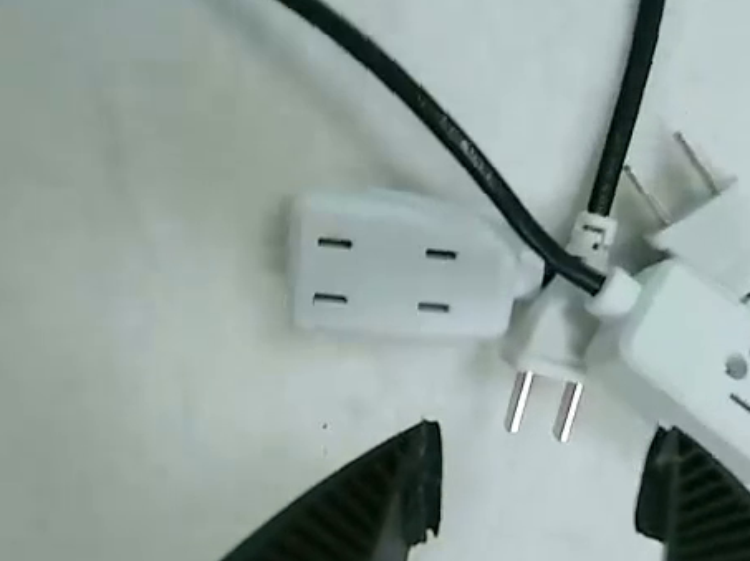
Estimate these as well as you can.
Query: Width of the white plug at (401, 265) please. Reply in plain English.
Result: About 31 mm across.
Query: How much distance separates the camera from the white plug at (401, 265)? Reply in plain English.
Result: I'd say 162 mm.
Query: length the white plug at (401, 265) please
Reply in plain English.
Result: Around 56 mm long.
